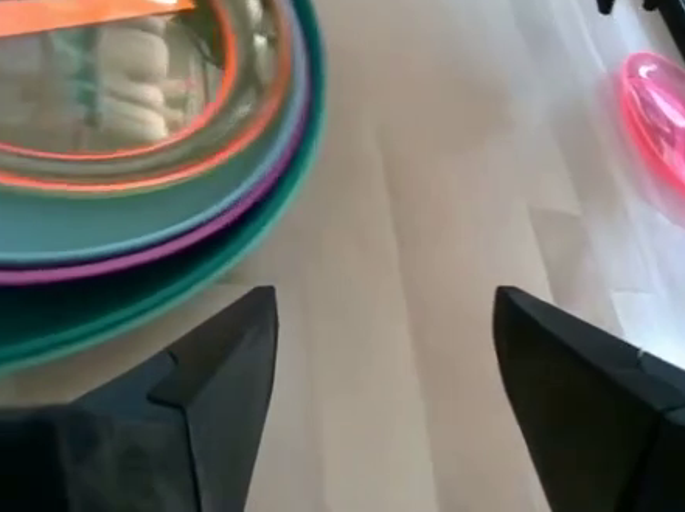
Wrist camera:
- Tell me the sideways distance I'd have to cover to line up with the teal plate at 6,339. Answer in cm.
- 8.9 cm left
